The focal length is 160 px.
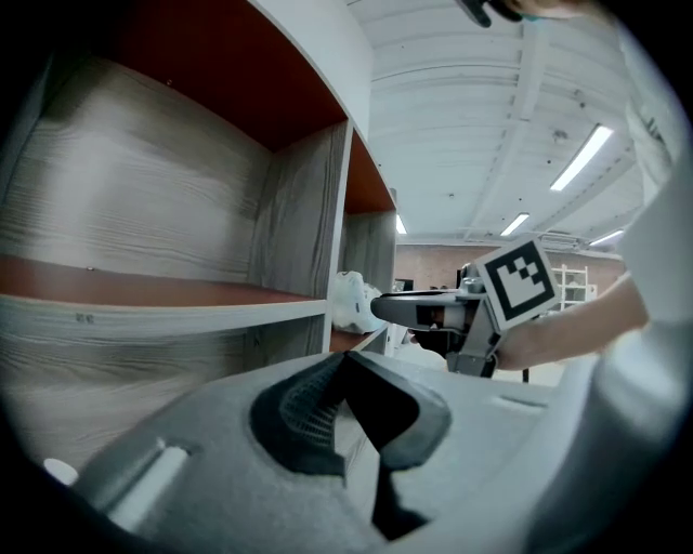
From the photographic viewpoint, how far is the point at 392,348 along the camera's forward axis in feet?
8.67

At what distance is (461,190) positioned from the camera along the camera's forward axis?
241.4 cm

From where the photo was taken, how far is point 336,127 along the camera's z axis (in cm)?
15.2

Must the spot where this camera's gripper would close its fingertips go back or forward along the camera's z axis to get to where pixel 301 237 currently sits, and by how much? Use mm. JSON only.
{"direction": "forward", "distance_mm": 47}

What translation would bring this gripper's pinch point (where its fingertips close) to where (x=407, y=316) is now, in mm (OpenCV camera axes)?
(60, -8, 63)

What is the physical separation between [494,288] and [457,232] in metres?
5.03

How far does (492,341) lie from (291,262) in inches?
7.84

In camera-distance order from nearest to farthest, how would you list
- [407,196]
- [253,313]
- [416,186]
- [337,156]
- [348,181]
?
[253,313] → [337,156] → [348,181] → [416,186] → [407,196]

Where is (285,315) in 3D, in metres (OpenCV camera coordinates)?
(-0.039, 0.025, 0.098)

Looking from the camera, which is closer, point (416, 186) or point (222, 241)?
point (222, 241)

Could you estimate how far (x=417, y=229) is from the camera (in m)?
4.50

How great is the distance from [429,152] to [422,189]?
955 mm

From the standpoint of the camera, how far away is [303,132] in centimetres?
16.7

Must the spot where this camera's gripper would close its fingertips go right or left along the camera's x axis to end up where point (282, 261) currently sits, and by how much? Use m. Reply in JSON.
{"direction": "left", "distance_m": 0.077}

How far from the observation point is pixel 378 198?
1.078 ft

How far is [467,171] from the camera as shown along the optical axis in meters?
1.91

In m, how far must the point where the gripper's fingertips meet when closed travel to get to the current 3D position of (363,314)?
0.14

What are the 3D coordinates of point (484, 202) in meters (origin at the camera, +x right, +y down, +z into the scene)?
(2.535, -1.340, 2.328)

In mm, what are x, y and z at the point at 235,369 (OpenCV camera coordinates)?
(-152, 129, 180)

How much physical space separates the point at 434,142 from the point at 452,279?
3869 millimetres

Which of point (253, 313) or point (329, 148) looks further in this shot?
point (329, 148)

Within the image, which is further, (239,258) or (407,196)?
(407,196)

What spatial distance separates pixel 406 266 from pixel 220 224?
5152 mm

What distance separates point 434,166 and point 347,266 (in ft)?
8.58

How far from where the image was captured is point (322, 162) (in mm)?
155

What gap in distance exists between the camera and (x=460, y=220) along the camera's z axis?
352.2cm

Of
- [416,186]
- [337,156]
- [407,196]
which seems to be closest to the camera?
[337,156]
